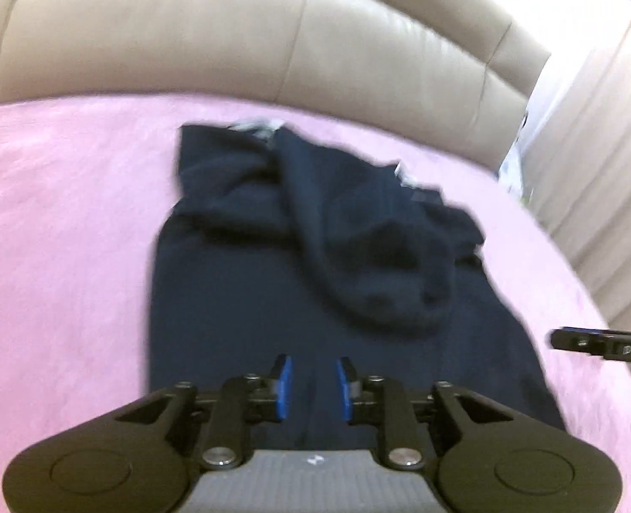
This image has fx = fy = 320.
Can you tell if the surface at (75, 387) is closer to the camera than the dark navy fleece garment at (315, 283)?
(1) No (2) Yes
(2) Yes
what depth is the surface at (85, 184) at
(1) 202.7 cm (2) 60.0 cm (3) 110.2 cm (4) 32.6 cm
(4) 32.6 cm
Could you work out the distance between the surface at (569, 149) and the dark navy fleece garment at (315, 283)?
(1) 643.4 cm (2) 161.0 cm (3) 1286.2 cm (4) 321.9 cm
(2) 161.0 cm
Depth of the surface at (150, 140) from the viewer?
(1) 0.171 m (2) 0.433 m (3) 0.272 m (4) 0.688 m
(2) 0.433 m
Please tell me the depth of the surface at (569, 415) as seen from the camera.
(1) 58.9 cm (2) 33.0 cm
(2) 33.0 cm
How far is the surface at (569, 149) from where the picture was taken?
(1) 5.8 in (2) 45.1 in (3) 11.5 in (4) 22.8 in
(2) 45.1 in
